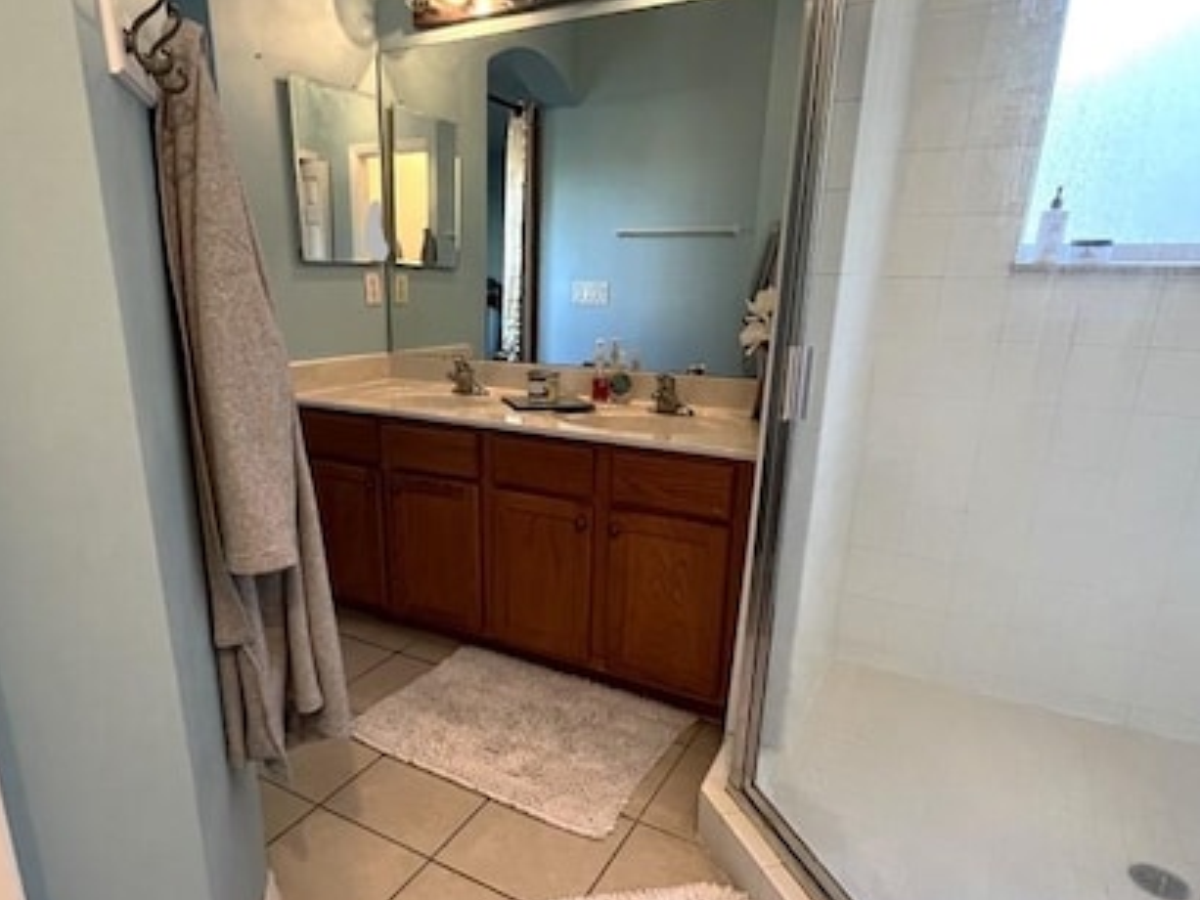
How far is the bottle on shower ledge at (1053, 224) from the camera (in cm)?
176.7
